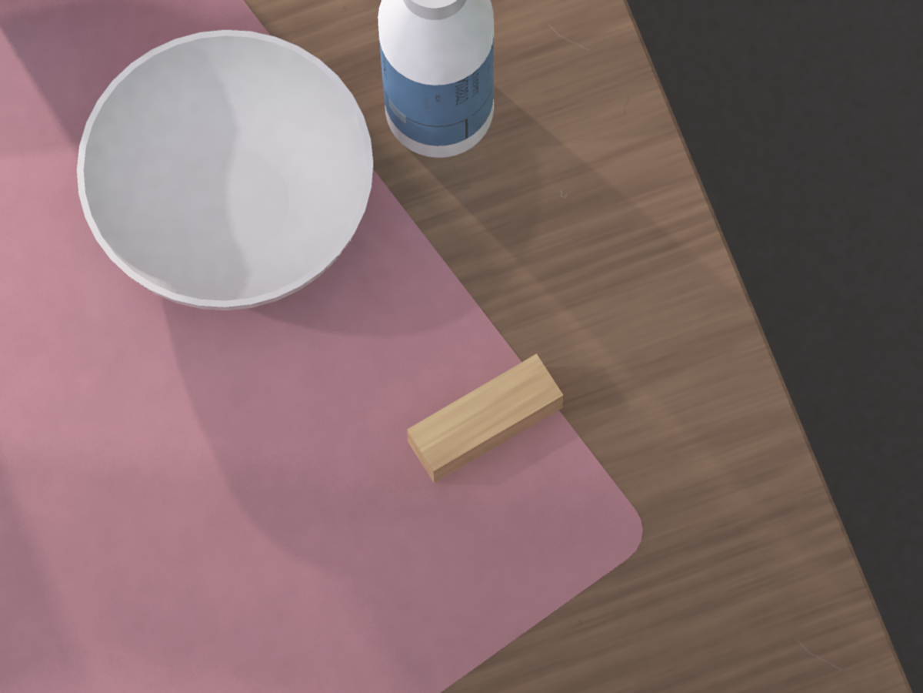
Camera-to-bowl at (224, 169) range?
(A) 1.61 m (B) 2.69 m (C) 0.57 m (D) 0.96 m
A

depth from camera for the surface at (282, 213)
(A) 1.60 m (B) 0.38 m (C) 3.30 m (D) 0.78 m
A

Let me know whether the surface at (427, 45) is farther from the camera than 0.8 m.
(A) No (B) Yes
B

What's the z-distance of the surface at (518, 354) from the camera?
(A) 1.58 m (B) 3.27 m
A

how far is it the block at (484, 418) to the surface at (295, 387)
(A) 0.02 m (B) 0.04 m (C) 0.19 m (D) 0.09 m
D

How far does the surface at (154, 36) lie from the point of view of this shot?
(A) 4.20 m (B) 1.63 m (C) 2.62 m (D) 1.02 m
B

So is the block at (484, 418) further from the camera than 0.7 m, would you say?
(A) Yes (B) No
A

What distance is the surface at (1, 652) from the camera at?
(A) 1.54 m (B) 3.04 m (C) 11.90 m (D) 6.02 m
A

